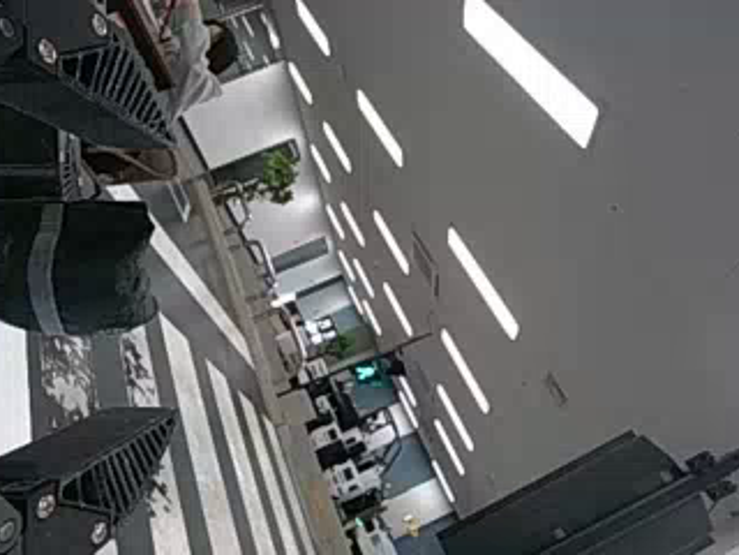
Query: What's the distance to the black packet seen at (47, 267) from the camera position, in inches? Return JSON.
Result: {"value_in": 11.0}
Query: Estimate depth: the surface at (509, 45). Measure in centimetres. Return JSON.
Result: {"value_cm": 279.3}
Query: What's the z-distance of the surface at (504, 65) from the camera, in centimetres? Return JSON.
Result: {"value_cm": 292.2}
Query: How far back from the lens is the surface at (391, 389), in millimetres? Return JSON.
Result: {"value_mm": 9892}
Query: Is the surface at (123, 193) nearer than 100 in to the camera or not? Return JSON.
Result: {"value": false}
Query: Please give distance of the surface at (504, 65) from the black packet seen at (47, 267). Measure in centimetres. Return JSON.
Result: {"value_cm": 306.9}
